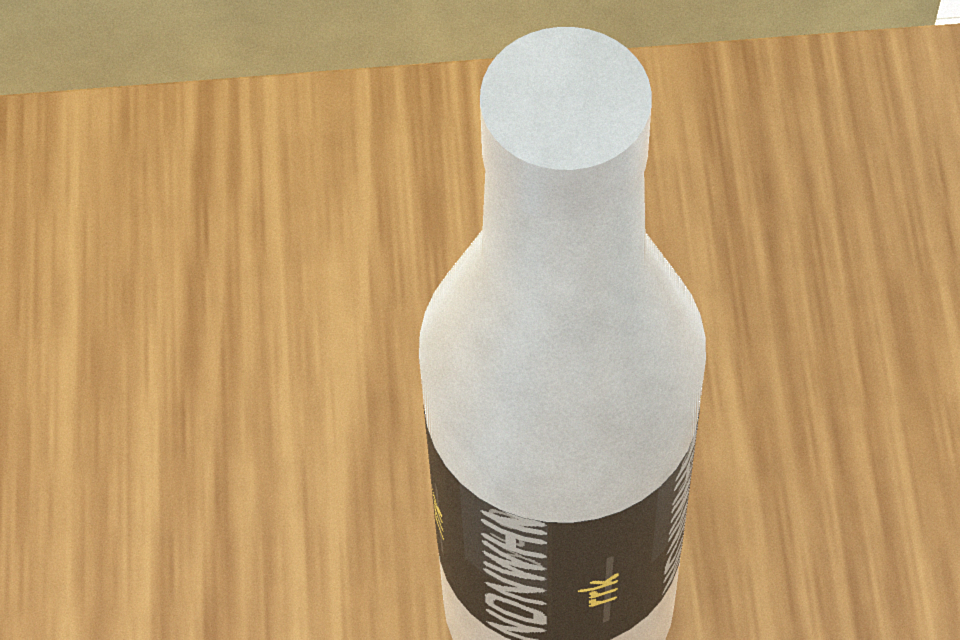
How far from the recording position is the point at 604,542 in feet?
1.692

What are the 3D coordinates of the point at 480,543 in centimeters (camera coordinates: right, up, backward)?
(0.0, -5.0, -52.8)

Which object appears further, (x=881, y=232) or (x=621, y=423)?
(x=881, y=232)

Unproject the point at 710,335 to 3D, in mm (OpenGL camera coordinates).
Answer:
(63, -4, -654)

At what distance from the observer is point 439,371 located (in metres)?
0.486

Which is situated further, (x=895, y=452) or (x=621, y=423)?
(x=895, y=452)

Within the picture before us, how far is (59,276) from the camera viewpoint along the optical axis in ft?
2.191

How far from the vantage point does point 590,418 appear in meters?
0.473

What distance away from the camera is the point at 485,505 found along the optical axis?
0.507m

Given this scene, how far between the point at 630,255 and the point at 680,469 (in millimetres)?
82

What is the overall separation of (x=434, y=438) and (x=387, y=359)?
146mm

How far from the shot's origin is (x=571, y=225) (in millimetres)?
426

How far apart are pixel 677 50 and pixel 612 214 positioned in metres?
0.280

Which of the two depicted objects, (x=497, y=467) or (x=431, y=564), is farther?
(x=431, y=564)

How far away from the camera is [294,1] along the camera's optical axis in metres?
0.782

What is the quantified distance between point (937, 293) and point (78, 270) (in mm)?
240

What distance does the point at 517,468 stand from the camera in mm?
484

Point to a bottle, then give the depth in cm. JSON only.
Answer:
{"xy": [562, 364], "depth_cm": 46.2}
